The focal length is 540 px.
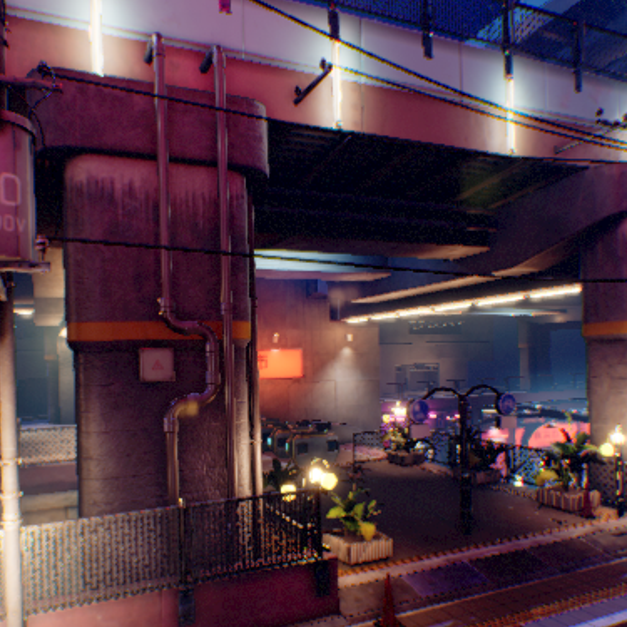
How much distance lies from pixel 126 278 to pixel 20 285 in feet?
69.2

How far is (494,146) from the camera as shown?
14400mm

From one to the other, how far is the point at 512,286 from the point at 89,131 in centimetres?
1534

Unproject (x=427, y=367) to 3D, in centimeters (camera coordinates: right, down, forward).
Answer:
(1374, 692, 6805)

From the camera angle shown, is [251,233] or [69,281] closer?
[69,281]

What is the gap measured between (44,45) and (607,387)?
15875mm

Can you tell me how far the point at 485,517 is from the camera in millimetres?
13772

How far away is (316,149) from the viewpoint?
13837 millimetres

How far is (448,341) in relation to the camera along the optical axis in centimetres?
6741

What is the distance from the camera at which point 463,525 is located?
41.1 feet

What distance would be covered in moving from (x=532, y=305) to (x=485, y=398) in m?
8.23

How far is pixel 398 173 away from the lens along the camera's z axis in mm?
15900

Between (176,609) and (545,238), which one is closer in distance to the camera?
(176,609)

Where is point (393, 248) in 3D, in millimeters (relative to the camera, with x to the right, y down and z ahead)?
(2492, -2029, 17993)

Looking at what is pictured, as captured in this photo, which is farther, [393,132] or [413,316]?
[413,316]

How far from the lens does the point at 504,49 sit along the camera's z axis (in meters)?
14.8

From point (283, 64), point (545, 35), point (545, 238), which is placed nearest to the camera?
point (283, 64)

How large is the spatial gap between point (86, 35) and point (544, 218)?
1323 centimetres

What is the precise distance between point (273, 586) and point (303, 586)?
0.55m

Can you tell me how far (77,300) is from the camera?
8.67 metres

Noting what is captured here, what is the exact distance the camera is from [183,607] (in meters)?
7.44

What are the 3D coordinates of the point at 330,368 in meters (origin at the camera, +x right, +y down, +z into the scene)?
(0.82, 3.24, 30.60)

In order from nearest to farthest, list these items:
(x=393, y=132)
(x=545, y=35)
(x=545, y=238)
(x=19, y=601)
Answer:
(x=19, y=601) → (x=393, y=132) → (x=545, y=238) → (x=545, y=35)
